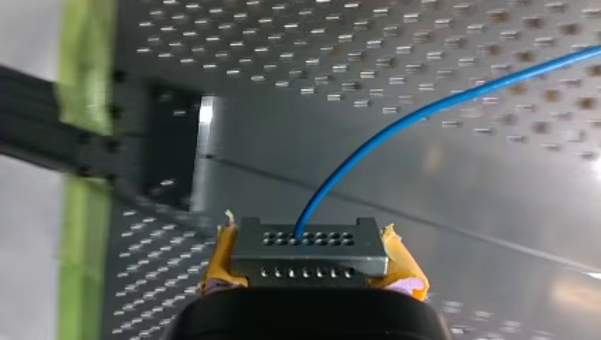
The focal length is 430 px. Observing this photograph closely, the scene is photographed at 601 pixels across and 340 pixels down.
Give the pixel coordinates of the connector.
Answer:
(308, 248)

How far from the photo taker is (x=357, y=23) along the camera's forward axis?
28.8cm

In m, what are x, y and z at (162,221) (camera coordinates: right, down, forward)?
(-0.120, 0.034, 0.366)

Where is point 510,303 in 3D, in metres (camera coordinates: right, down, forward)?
(0.141, 0.083, 0.290)

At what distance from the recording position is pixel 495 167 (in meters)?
0.28

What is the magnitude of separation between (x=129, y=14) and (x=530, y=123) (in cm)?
30.3

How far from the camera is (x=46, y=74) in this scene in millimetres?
368

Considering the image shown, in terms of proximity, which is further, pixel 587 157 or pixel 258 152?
pixel 258 152

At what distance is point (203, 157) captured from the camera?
34.2 cm

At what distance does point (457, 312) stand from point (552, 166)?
117 mm

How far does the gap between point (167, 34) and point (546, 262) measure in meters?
0.32

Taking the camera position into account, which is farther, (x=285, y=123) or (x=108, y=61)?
(x=108, y=61)

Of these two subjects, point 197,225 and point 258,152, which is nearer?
point 258,152

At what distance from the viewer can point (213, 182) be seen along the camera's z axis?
344mm

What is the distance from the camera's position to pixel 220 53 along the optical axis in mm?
321

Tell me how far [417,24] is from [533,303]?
200 mm

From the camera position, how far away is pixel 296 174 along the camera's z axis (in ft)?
1.05

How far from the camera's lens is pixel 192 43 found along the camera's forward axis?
0.33m
